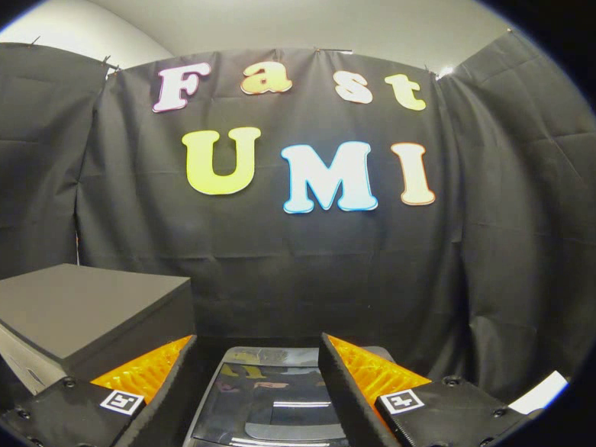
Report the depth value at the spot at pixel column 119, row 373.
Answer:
The depth is 7.0 cm.
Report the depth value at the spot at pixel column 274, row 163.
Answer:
The depth is 95.0 cm.
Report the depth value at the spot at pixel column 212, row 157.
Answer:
The depth is 93.2 cm.
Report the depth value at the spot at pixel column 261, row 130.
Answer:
The depth is 95.8 cm.
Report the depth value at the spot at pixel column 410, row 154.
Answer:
The depth is 95.2 cm.
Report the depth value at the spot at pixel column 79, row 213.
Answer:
The depth is 71.1 cm.
